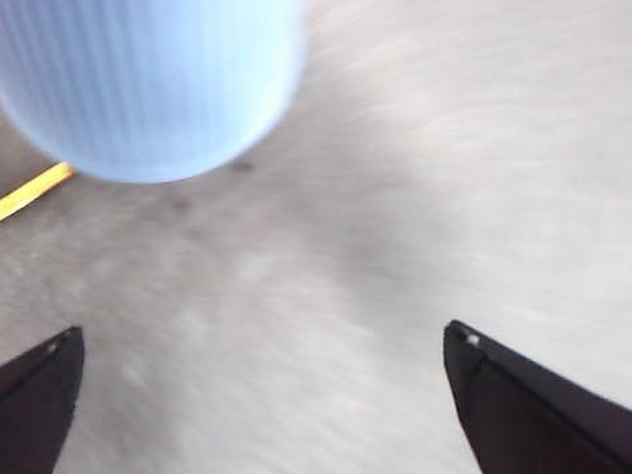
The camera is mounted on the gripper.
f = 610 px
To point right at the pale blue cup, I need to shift 2.4 centimetres to the left and 6.7 centimetres up.
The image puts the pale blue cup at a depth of 11.4 centimetres.
